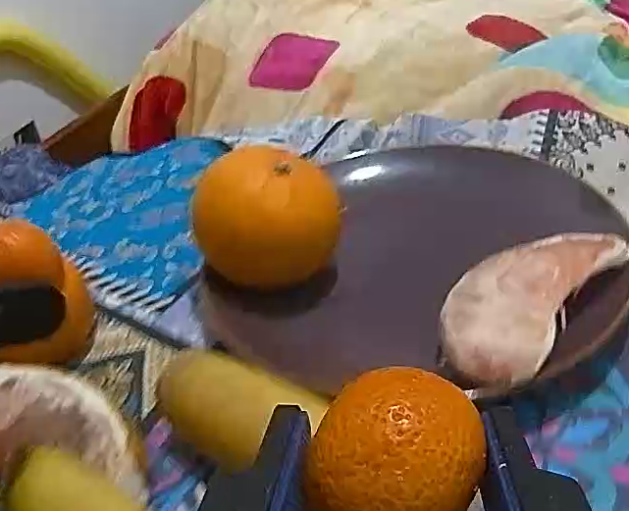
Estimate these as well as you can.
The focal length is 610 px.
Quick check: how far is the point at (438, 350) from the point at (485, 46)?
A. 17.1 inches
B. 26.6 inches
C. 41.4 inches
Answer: A
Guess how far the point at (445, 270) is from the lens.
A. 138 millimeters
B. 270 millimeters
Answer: B
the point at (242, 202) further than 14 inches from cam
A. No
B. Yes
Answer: A
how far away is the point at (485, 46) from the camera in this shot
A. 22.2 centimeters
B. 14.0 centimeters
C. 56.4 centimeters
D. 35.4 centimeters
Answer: C
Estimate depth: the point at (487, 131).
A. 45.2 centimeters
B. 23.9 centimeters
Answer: A
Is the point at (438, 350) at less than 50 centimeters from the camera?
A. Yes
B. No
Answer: A
